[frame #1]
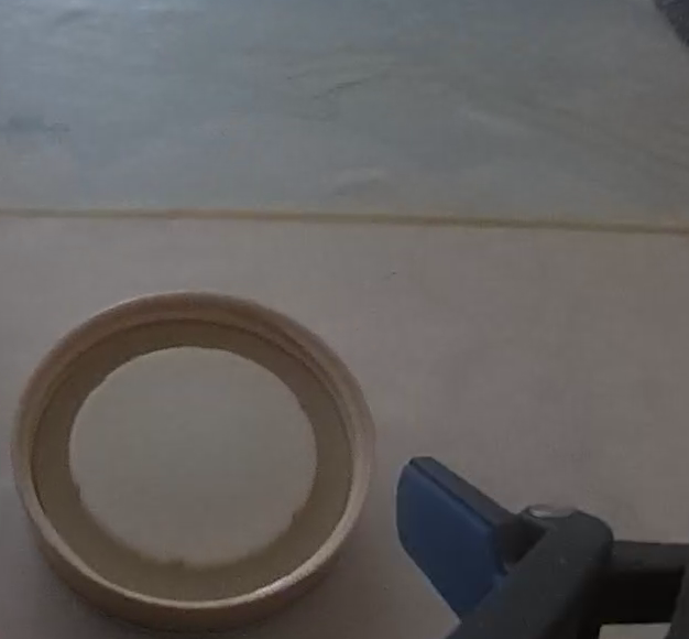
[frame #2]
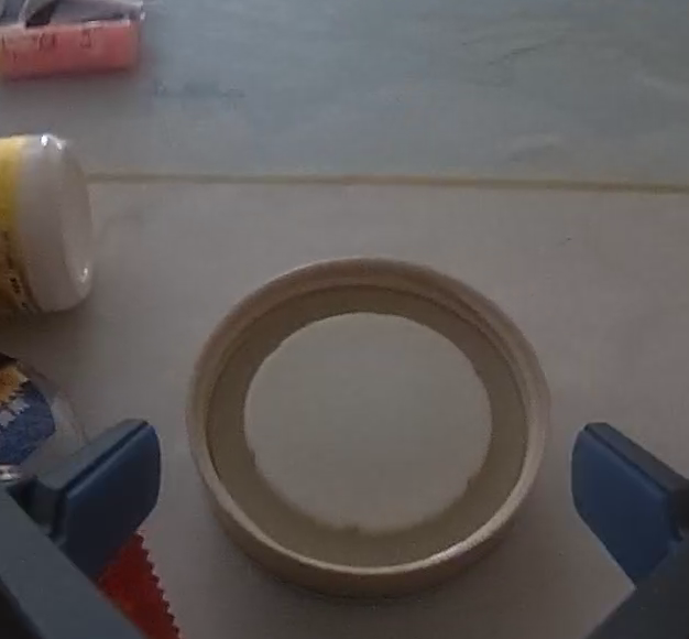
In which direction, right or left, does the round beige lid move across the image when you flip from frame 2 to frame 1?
Left
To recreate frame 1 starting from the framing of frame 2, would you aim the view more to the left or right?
Right
